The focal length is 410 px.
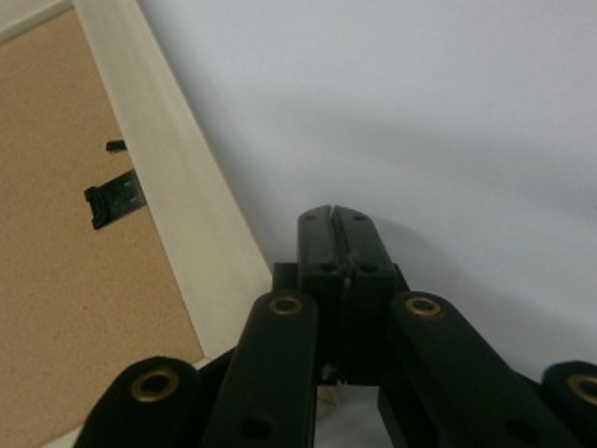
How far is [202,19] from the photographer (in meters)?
0.19

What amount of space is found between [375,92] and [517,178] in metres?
0.06

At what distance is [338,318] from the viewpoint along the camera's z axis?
0.257ft

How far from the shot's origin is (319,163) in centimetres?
15.4

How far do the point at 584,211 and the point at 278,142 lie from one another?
0.11 m

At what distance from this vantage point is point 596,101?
14.5 cm

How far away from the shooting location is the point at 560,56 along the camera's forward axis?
15.5 cm

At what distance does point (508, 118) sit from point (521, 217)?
0.129 feet

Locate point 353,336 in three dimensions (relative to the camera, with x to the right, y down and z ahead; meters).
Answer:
(0.010, 0.022, 0.078)

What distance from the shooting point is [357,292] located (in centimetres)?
7.6

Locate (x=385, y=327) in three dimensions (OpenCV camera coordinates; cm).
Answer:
(1.6, 2.0, 7.7)

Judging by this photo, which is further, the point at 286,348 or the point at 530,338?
the point at 530,338

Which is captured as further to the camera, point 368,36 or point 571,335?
point 368,36

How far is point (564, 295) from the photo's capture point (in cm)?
12.2

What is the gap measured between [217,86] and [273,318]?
0.14 meters

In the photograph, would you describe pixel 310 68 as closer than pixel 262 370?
No

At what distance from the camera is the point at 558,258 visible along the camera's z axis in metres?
0.13
